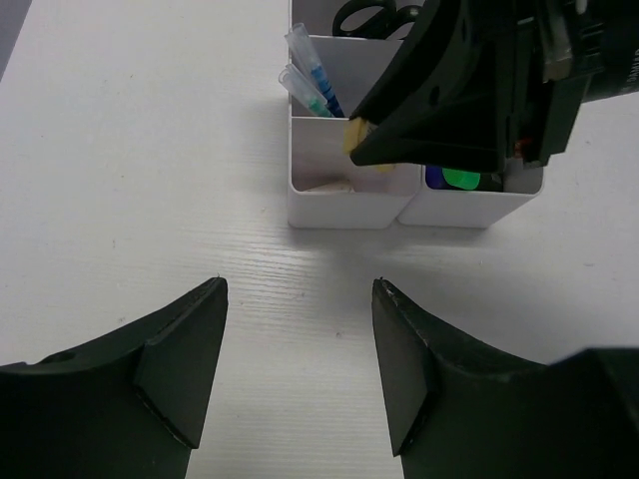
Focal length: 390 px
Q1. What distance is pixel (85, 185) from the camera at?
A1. 33.8cm

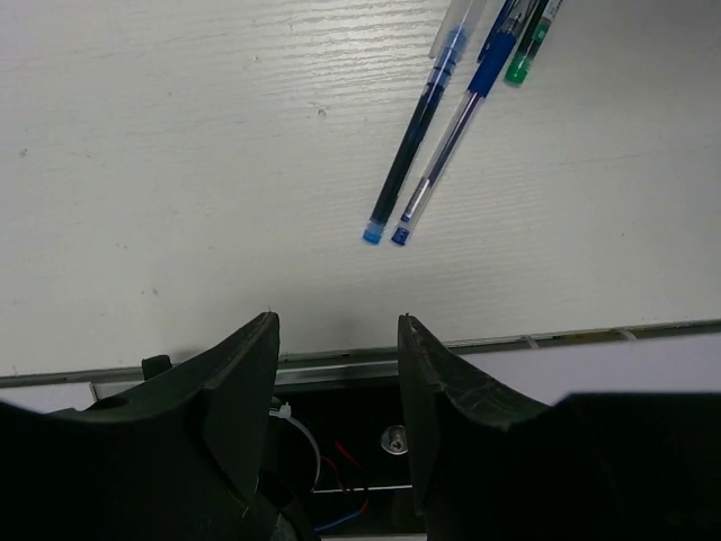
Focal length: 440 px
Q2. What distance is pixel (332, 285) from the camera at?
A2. 25.0cm

